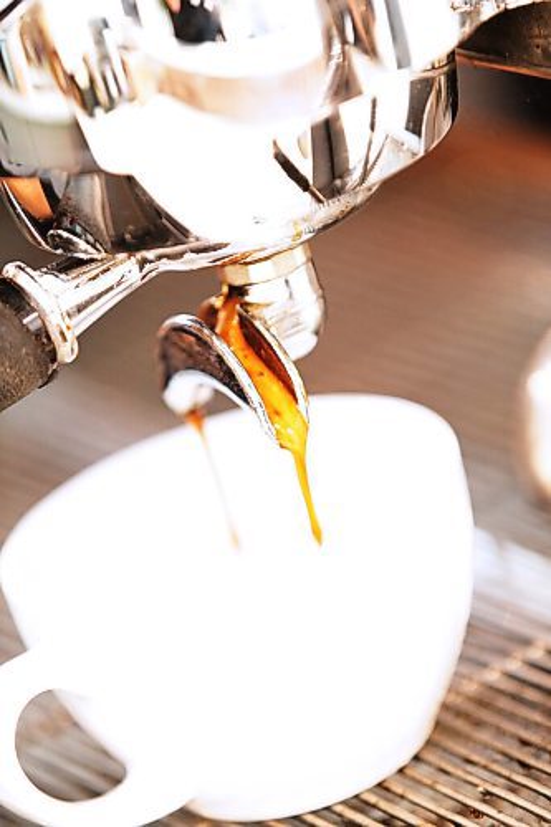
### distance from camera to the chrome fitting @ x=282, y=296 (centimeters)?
Approximately 42.4 cm.

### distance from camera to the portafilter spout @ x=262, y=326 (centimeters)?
Approximately 42.4 cm.

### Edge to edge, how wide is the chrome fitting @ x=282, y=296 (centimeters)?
Approximately 1.8 cm.

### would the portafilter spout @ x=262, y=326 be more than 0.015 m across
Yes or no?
Yes.

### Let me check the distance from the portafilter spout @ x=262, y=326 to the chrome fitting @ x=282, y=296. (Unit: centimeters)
Approximately 0.6 cm.

